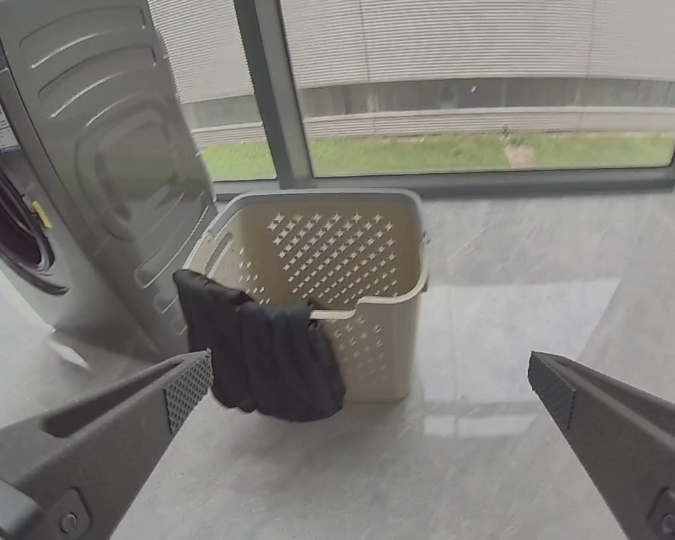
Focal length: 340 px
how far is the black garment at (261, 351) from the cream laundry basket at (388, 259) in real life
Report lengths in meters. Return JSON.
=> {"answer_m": 0.319}
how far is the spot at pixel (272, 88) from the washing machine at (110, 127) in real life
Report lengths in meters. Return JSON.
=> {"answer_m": 0.496}
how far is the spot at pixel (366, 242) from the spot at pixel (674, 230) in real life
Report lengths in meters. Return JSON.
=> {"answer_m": 1.026}
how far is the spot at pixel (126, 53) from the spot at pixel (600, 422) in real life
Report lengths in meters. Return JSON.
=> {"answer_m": 0.778}
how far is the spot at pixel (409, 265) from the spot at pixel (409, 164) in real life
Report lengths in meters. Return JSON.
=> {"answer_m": 0.613}
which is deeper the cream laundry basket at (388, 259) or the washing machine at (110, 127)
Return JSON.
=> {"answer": "cream laundry basket"}
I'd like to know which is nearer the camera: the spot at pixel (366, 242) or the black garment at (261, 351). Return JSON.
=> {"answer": "black garment at (261, 351)"}
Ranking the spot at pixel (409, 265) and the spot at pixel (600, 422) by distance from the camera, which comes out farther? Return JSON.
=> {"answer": "spot at pixel (409, 265)"}
